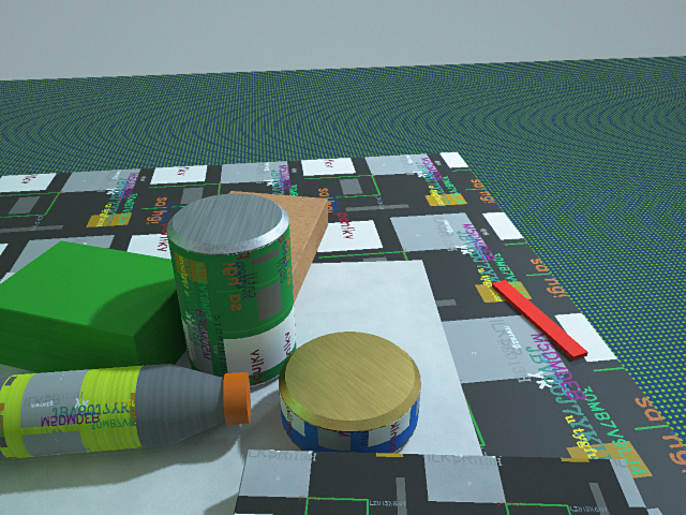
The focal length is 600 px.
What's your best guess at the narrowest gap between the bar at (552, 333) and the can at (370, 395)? About 0.120 m
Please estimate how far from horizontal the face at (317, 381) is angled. About 0 deg
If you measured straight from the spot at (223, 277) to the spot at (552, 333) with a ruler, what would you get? About 0.244 m
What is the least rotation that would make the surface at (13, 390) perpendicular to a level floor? About 82 deg
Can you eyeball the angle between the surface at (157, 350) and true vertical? About 0 deg
